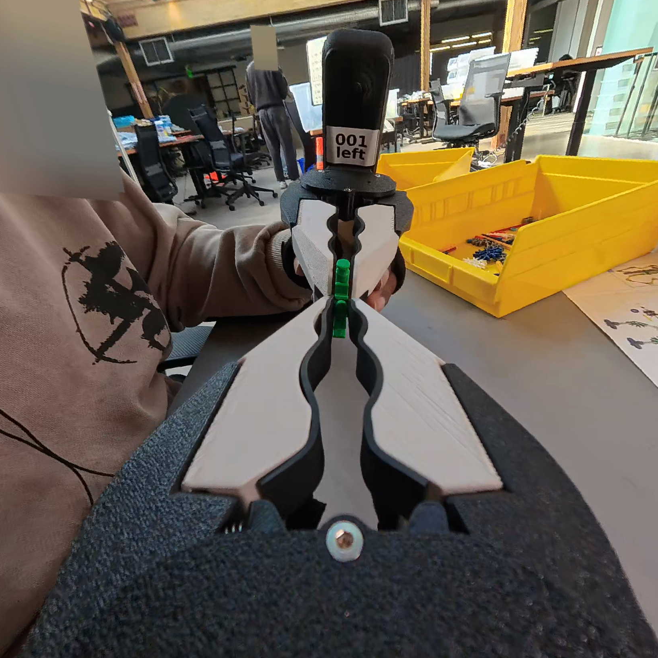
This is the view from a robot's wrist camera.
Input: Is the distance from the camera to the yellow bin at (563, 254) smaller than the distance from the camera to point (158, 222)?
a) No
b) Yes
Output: b)
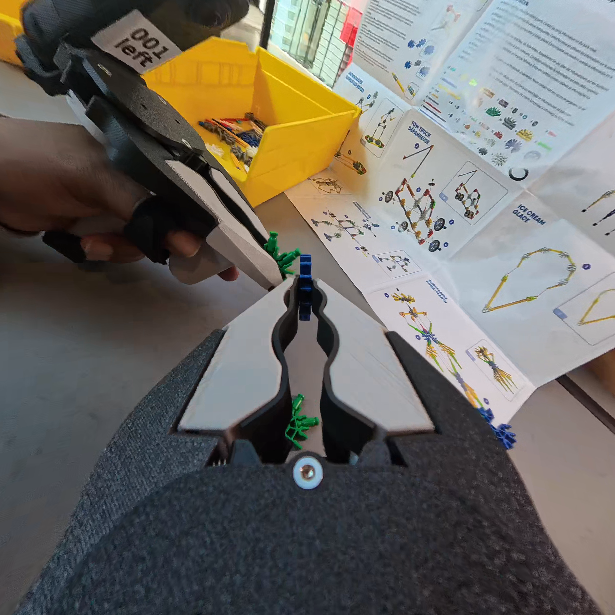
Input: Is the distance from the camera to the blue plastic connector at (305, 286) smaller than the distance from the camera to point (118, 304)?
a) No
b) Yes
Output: b)
